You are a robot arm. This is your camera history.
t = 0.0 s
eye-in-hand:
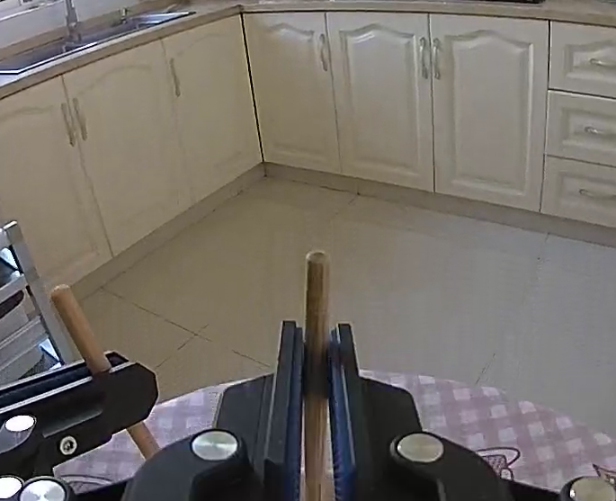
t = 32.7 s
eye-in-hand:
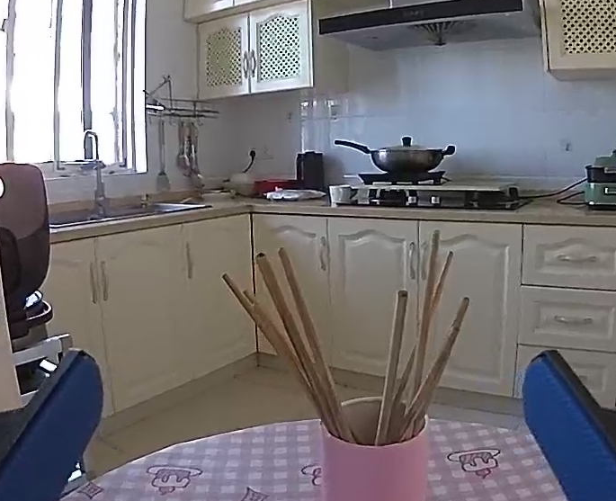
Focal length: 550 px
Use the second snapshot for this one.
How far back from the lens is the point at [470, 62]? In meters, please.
2.34
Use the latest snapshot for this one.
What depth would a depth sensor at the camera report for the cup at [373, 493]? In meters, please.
0.36
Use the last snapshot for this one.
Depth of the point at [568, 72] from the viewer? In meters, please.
1.93
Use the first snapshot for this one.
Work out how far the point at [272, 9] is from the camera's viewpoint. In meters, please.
1.96
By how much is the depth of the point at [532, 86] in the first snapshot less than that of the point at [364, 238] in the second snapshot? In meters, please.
0.62
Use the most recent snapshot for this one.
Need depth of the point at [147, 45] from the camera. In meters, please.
2.59
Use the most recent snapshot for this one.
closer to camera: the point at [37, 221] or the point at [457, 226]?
point at [37, 221]
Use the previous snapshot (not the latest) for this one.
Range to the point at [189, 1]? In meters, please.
2.31
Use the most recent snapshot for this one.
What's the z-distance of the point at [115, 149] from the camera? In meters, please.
2.59
